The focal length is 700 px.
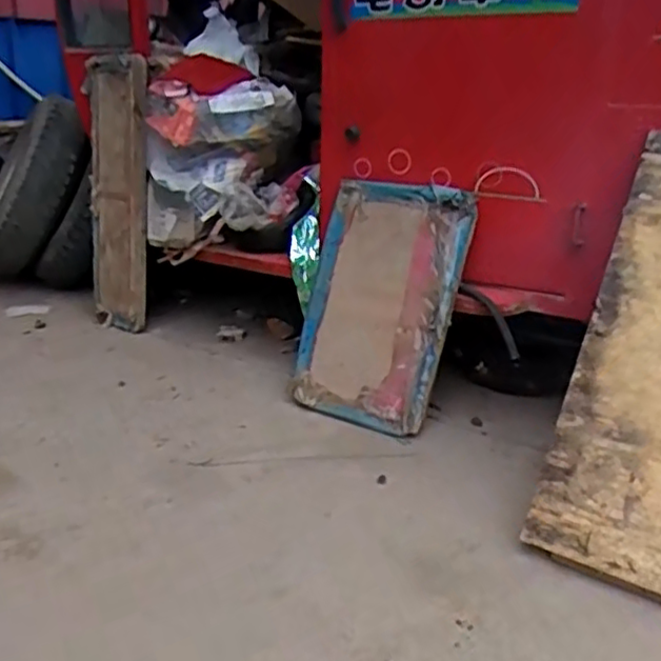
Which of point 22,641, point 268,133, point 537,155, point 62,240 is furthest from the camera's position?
point 62,240

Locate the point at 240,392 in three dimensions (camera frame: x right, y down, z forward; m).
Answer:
(-0.189, 0.130, 1.466)

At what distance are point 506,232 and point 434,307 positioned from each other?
7.19 inches

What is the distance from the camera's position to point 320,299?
1419 millimetres

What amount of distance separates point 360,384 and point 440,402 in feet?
0.616

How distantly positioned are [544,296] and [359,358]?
35.7 cm

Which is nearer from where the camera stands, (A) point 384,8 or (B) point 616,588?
(B) point 616,588

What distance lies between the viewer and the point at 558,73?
1097mm

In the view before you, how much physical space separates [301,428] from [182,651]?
534 mm

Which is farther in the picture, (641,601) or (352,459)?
(352,459)

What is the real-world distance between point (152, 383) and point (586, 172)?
972 millimetres

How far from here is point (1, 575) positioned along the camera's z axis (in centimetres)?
96.2

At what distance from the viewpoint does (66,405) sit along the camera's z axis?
152.5cm

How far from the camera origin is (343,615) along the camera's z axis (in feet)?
2.852

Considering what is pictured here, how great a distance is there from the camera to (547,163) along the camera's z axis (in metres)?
1.154

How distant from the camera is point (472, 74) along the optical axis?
1.174 m

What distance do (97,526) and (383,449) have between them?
0.490 meters

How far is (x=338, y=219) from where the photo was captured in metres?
1.372

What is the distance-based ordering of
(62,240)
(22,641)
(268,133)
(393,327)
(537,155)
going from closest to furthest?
(22,641), (537,155), (393,327), (268,133), (62,240)

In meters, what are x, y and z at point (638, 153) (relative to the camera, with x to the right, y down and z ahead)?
(0.479, -0.276, 1.084)

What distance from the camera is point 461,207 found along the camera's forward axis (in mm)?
1232

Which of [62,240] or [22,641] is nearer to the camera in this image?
[22,641]

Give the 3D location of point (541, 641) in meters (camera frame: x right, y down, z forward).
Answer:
(0.256, 0.377, 0.844)
